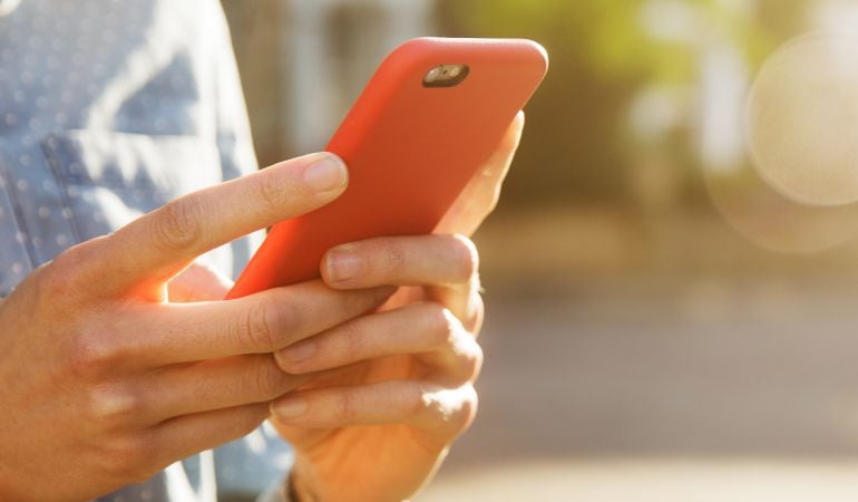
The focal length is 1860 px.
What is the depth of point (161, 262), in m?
0.52
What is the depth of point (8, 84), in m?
0.61
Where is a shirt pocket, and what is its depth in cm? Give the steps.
Location: (125, 173)
Endpoints: (58, 180), (218, 164)
Apparent size = √((218 − 58)² + (180 − 164)²) = 161 px
Actual size ≈ 5.5 cm
Distance from the camera = focal length × actual size ÷ apparent size = 1860 × 5.5 ÷ 161 = 63.5 cm
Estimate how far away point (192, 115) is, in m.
0.67
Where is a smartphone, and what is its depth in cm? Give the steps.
Location: (406, 150)
Endpoints: (227, 297), (528, 40)
Apparent size = √((528 − 227)² + (297 − 40)²) = 396 px
Actual size ≈ 12.0 cm
Distance from the camera = focal length × actual size ÷ apparent size = 1860 × 12.0 ÷ 396 = 56.4 cm
